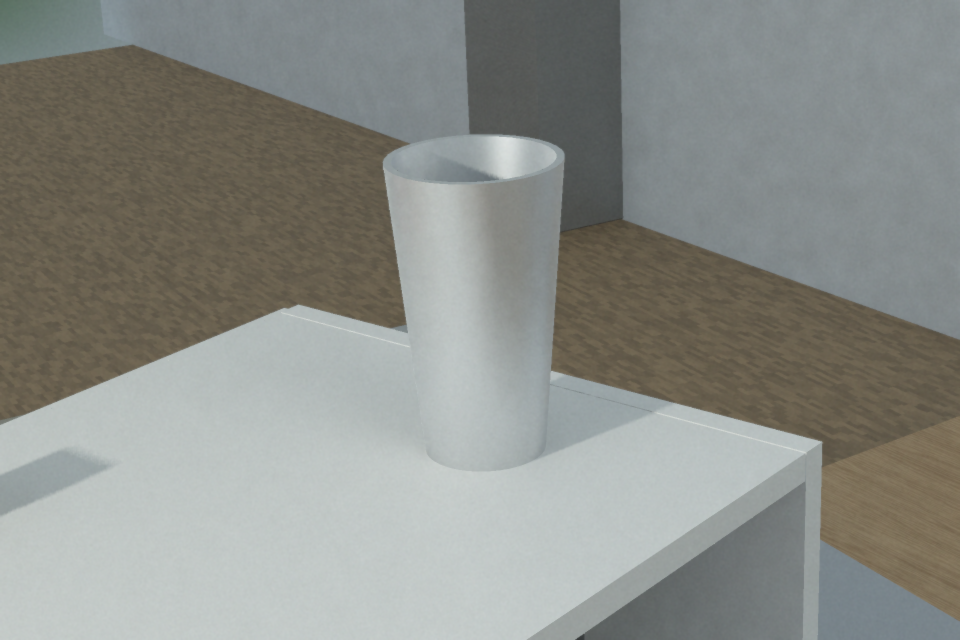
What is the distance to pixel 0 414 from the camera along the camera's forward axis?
10.344 ft

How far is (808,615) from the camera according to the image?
2.509 feet

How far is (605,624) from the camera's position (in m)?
0.831

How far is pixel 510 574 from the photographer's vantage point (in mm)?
656

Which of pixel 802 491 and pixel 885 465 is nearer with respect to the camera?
pixel 802 491

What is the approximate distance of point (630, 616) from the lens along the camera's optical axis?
82.0cm

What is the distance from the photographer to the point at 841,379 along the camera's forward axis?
3151mm

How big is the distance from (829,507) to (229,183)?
9.269 feet

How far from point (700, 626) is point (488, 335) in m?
0.171

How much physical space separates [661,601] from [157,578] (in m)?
0.234

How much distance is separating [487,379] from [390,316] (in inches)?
110.04

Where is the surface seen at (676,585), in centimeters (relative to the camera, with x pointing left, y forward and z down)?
(-8.0, 79.9, 10.8)

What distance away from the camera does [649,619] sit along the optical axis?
2.670ft

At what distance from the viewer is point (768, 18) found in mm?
3494

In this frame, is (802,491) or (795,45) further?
(795,45)

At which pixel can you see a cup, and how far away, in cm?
(479,290), 70.1 cm

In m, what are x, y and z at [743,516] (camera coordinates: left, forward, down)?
(-0.095, 0.710, 0.071)

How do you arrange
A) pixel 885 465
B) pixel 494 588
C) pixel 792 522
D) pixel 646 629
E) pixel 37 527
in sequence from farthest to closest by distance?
pixel 885 465, pixel 646 629, pixel 792 522, pixel 37 527, pixel 494 588
